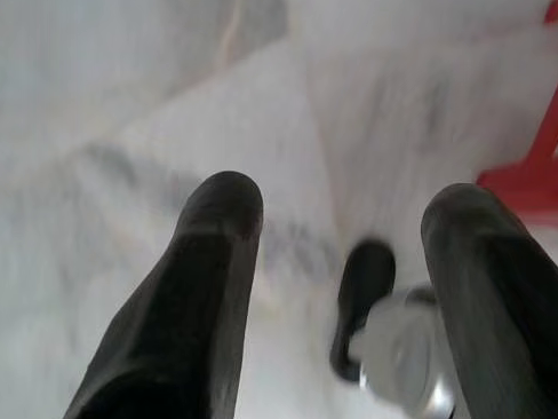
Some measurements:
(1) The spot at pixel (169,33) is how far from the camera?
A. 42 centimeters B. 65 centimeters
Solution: B. 65 centimeters
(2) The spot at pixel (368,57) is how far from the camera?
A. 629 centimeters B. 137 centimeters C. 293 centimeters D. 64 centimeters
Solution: D. 64 centimeters
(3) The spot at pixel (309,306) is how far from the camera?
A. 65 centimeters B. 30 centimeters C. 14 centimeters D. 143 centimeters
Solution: A. 65 centimeters
